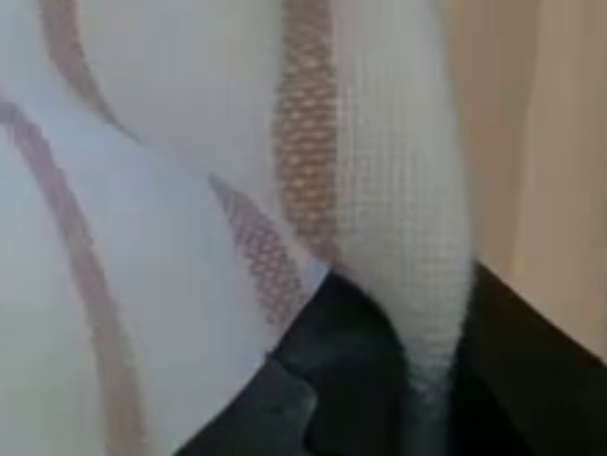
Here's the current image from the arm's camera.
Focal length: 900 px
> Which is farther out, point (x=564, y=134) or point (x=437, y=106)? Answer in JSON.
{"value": "point (x=564, y=134)"}
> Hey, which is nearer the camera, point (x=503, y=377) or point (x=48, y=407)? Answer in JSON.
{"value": "point (x=503, y=377)"}
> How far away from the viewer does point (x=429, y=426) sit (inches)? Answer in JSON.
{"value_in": 3.5}
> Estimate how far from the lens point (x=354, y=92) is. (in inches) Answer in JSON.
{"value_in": 4.0}
